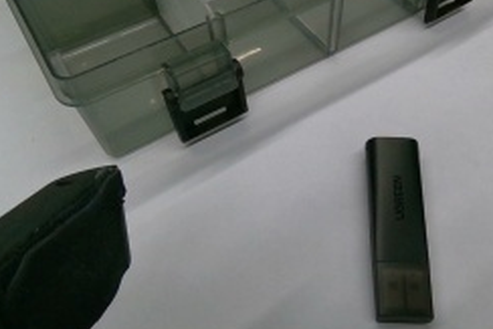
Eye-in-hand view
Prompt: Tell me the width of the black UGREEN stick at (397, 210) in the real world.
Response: Edge to edge, the black UGREEN stick at (397, 210) spans 16 millimetres.

